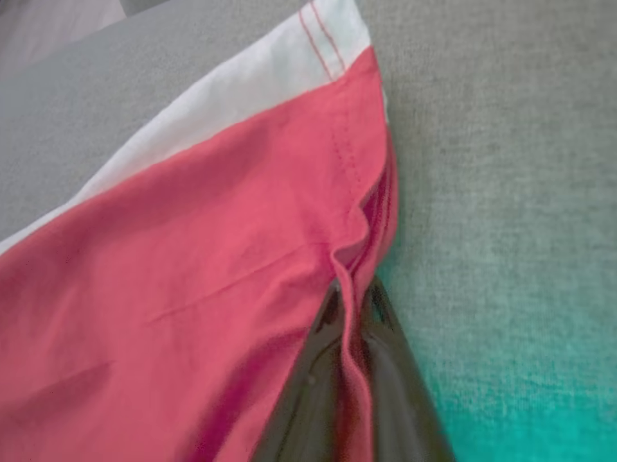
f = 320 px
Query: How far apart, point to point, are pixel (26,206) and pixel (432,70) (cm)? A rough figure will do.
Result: Around 25 centimetres
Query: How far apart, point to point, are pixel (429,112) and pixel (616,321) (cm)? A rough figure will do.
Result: Around 9 centimetres
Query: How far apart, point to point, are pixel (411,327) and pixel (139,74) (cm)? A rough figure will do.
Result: Around 22 centimetres
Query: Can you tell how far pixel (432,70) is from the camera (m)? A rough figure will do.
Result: Around 0.12 metres
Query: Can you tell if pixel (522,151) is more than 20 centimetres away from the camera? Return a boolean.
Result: False
